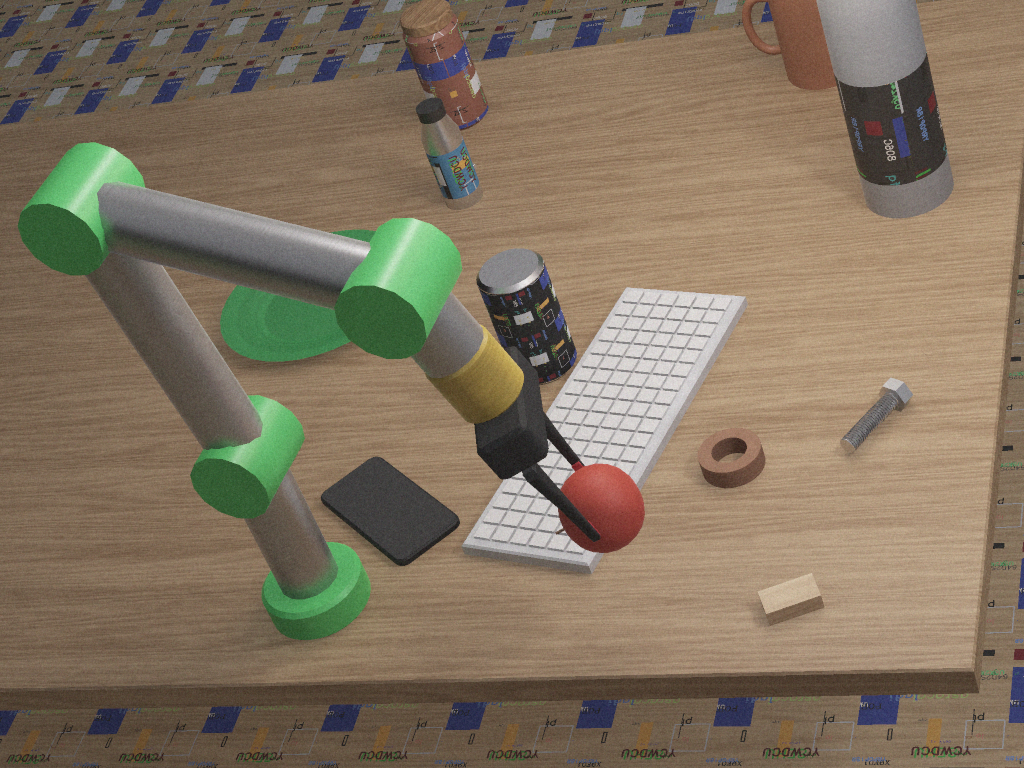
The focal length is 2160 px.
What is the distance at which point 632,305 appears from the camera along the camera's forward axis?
2.09m

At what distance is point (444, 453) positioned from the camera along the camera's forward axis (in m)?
2.03

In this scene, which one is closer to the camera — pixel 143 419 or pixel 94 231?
pixel 94 231

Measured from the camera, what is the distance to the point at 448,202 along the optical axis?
2340mm

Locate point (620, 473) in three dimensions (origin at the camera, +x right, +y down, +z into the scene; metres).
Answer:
(0.086, 0.071, 1.704)

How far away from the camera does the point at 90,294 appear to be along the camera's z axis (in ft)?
7.99

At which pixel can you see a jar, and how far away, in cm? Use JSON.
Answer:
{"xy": [444, 61], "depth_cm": 240.0}

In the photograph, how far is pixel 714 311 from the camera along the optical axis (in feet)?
6.71

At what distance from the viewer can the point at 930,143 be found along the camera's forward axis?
205.3cm

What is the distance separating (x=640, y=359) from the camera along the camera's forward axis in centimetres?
203.0

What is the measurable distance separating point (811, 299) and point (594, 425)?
250mm

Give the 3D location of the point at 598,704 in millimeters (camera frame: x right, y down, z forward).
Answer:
(105, 389, 2616)

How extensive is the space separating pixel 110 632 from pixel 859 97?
0.85m

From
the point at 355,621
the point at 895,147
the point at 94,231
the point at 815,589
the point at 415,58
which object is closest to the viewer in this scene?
the point at 94,231

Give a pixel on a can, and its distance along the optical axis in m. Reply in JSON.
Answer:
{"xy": [527, 311], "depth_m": 2.008}

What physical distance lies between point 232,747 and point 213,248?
1286mm

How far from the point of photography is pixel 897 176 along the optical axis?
6.774 feet

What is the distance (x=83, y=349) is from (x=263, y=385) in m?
0.26

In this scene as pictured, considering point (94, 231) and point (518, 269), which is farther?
point (518, 269)
